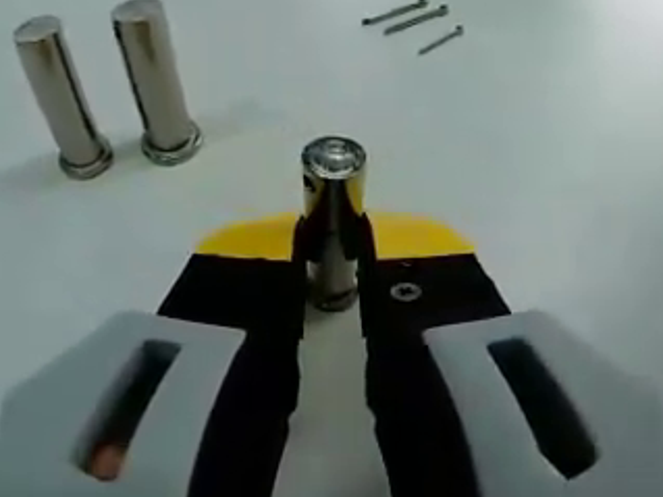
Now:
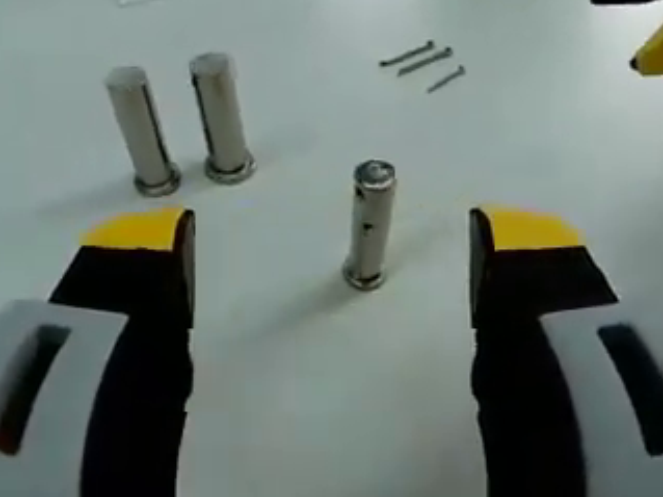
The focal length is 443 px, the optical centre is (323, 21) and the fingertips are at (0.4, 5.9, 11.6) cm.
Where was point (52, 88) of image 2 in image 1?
out of view
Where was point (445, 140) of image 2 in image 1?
[437, 108]
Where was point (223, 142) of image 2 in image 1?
[160, 114]
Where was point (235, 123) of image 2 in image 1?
[174, 91]
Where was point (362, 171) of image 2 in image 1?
[314, 152]
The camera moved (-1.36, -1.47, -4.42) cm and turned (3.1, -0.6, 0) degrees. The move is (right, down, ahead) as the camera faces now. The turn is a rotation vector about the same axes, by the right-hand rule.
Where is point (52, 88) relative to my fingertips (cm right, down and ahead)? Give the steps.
In image 1: out of view, so can't triangulate
Depth by eye: about 27.9 cm
Right of the camera: about -19.9 cm
Down from the camera: about 4.9 cm
From the fingertips = (right, down, depth) - fingertips = (-19.9, 4.9, 27.9) - (0.4, 5.9, 11.6) = (-20.3, -1.0, 16.3) cm
If I closed now, would that point be between the fingertips? no
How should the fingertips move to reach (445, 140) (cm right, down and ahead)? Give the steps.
In image 1: (437, 108)
Lens distortion: small
Without the rotation = (437, 108) rotated by (-3.1, 0.6, 0) degrees = (443, 133)
Shift in y = 133 - 140 = -7 px, too small to triangulate
Depth by eye: about 23.9 cm
Right of the camera: about 7.0 cm
Down from the camera: about 6.7 cm
From the fingertips = (right, down, depth) - fingertips = (7.0, 6.7, 23.9) - (0.4, 5.9, 11.6) = (6.6, 0.8, 12.3) cm
If I closed now, would that point be between the fingertips? no
